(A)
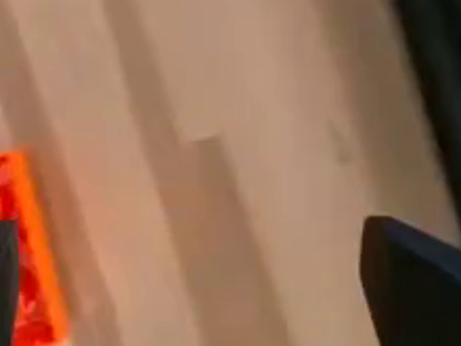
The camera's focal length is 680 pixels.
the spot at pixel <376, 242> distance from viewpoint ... 10.5 cm
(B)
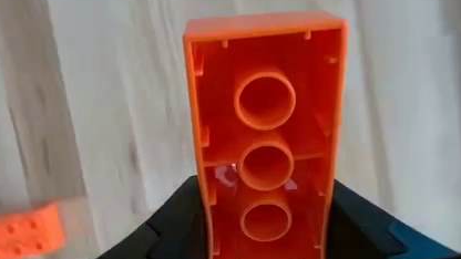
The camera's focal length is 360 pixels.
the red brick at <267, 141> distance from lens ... 8.1 cm
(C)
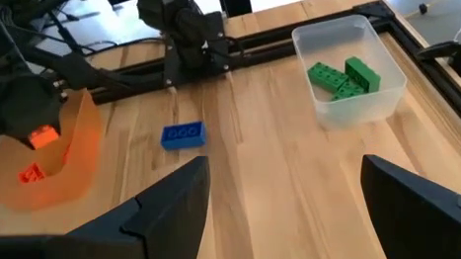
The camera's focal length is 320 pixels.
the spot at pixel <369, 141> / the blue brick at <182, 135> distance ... 27.6 cm
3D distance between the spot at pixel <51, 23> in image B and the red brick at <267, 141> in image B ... 24.2 cm
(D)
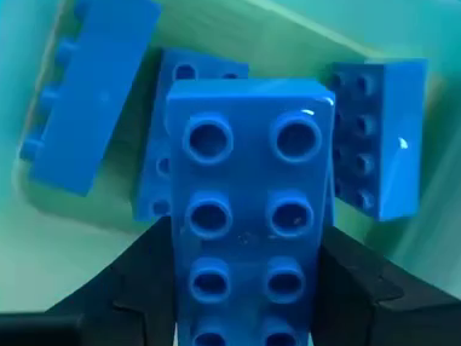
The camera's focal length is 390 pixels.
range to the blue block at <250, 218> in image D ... 8.4 cm
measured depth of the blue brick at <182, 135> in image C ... 50.2 cm
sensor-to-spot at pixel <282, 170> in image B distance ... 8.5 cm
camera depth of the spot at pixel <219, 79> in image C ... 59.5 cm
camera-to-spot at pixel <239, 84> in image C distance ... 57.4 cm
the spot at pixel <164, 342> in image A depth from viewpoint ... 24.5 cm
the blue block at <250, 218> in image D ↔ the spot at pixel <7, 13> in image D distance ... 11.4 cm
